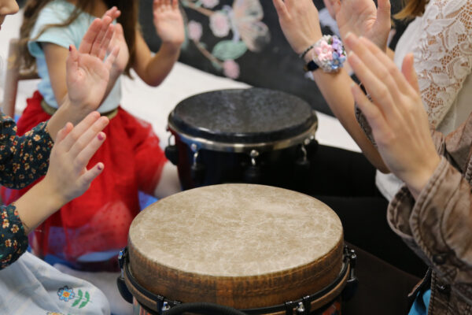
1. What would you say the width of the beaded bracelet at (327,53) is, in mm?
Close to 68 millimeters.
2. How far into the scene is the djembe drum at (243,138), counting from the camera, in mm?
Depth: 1502 millimeters.
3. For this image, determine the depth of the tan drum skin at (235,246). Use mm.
Around 1150 millimeters.
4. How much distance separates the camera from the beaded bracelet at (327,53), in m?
1.419 meters or so.
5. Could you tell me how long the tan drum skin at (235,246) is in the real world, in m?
Estimated 0.287 meters.
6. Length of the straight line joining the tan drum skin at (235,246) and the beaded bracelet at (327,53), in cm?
Best guess: 42.3 centimeters.
